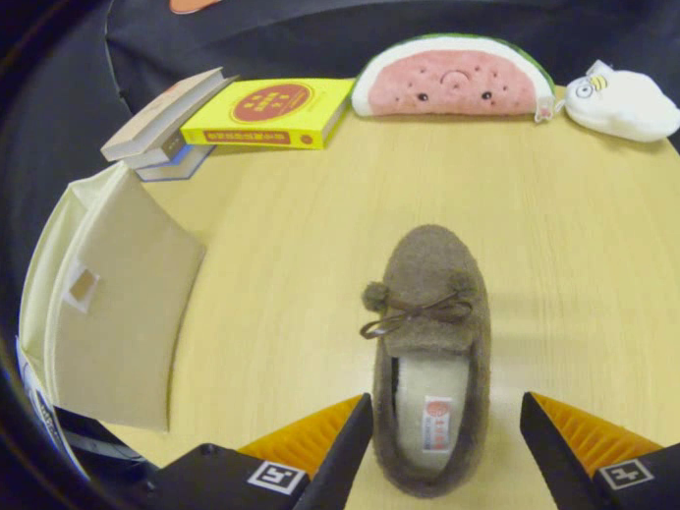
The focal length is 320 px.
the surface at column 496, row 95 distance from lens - 14 inches
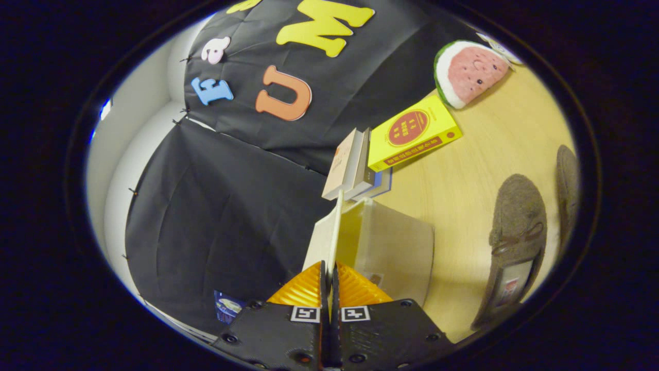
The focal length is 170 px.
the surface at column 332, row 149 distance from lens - 37 inches
